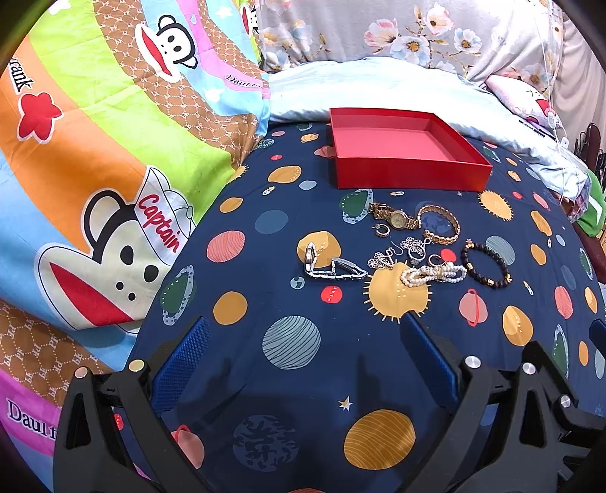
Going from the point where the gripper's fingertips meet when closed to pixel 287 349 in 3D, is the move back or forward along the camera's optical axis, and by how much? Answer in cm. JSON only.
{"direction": "forward", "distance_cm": 4.6}

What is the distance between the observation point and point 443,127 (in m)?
0.367

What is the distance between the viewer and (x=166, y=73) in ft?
1.019

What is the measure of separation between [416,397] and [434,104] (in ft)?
2.240

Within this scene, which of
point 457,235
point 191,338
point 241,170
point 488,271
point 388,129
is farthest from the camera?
point 388,129

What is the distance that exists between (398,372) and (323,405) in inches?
2.50

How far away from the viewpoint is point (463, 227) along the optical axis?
0.799ft

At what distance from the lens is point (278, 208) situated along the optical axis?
294 mm

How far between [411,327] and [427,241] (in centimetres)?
17.0

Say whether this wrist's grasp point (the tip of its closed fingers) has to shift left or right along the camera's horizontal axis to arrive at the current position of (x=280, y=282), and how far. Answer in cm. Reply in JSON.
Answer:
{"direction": "left", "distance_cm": 2.1}

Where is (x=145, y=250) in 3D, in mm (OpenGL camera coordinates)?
(-191, -5, -236)

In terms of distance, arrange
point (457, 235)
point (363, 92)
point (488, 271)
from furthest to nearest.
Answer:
point (363, 92)
point (457, 235)
point (488, 271)

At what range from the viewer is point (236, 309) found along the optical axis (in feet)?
0.675

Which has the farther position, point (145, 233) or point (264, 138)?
point (264, 138)

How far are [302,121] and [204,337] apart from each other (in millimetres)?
532

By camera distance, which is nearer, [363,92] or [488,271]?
[488,271]

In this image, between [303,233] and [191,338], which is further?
[303,233]

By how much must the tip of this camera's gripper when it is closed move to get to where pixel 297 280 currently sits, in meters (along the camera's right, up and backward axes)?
(-0.005, 0.002, -0.091)

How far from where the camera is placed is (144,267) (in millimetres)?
227

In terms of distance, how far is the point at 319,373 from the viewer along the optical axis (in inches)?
6.37

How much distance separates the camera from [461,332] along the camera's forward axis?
0.539 ft

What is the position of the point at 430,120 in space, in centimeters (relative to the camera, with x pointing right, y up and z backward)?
(28.4, 28.1, -40.9)

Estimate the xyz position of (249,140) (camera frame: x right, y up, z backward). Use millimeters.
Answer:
(-105, 207, -415)

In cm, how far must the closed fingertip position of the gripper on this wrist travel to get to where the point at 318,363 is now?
6.9

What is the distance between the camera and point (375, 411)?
136 millimetres

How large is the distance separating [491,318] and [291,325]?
196mm

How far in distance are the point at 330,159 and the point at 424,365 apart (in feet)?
1.128
